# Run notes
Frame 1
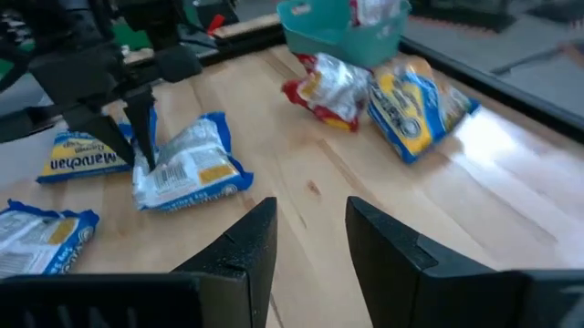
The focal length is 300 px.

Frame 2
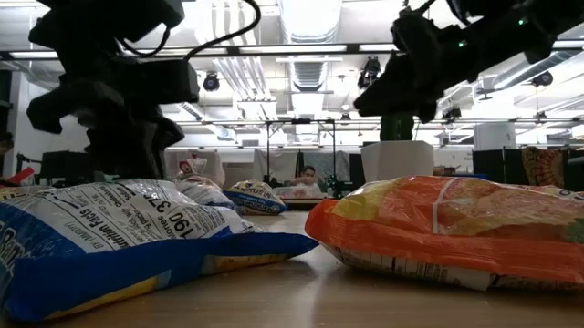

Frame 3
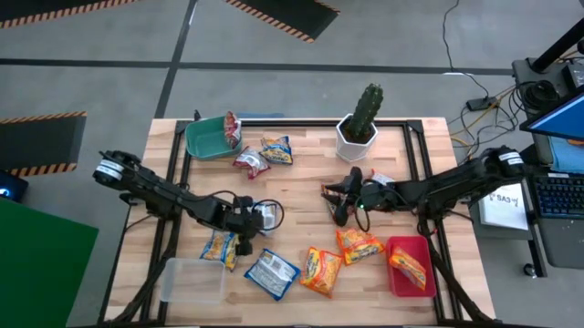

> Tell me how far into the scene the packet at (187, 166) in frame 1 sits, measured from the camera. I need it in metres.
approx. 0.295 metres
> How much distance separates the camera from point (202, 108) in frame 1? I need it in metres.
approx. 0.452 metres
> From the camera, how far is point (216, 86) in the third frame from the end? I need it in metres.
approx. 0.499 metres
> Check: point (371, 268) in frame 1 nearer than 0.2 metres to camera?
yes
